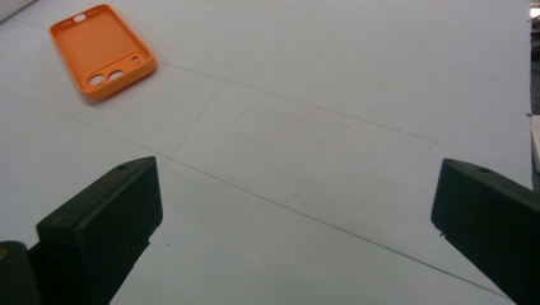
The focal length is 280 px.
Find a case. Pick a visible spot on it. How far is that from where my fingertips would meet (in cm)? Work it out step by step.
Where the fingertips would meet: pixel (291, 168), depth ≈ 11.2 cm
Case: pixel (101, 51), depth ≈ 30.2 cm
Forward = object depth - fingertip depth = 30.2 - 11.2 = 19.0 cm
Right of the fingertips ≈ -19.4 cm
Down from the fingertips ≈ -11.7 cm
Straight-line distance = √(forward² + right² + down²) = √(19.0² + (-19.4)² + (-11.7)²) = 29.6 cm
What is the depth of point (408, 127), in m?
0.219
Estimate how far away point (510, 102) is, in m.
0.224
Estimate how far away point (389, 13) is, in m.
0.298
